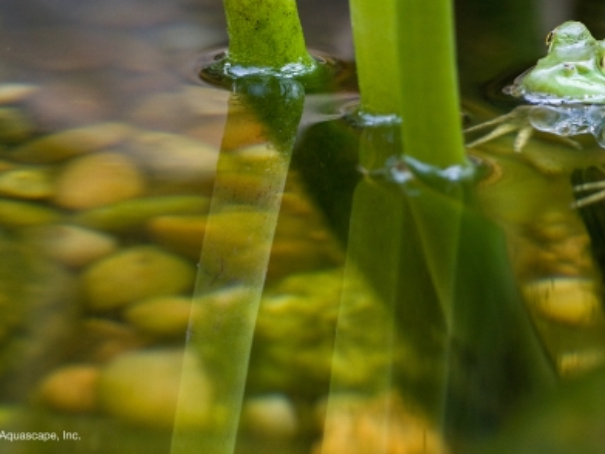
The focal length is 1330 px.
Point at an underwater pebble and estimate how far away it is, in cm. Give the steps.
Location: (141, 211)
Endpoints: (76, 220), (209, 200)
Span in pixels = √((209 − 76)² + (220 − 200)²) = 134 px
True span ≈ 4.5 cm
Distance = focal length × true span ÷ span in pixels = 1330 × 4.5 ÷ 134 = 44.7 cm
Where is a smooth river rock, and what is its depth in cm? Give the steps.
Location: (157, 389)
Endpoints: (98, 383), (212, 395)
Span in pixels = √((212 − 98)² + (395 − 383)²) = 115 px
True span ≈ 3.3 cm
Distance = focal length × true span ÷ span in pixels = 1330 × 3.3 ÷ 115 = 38.2 cm
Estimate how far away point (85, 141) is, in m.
0.495
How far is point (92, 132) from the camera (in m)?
0.502
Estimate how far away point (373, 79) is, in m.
0.460
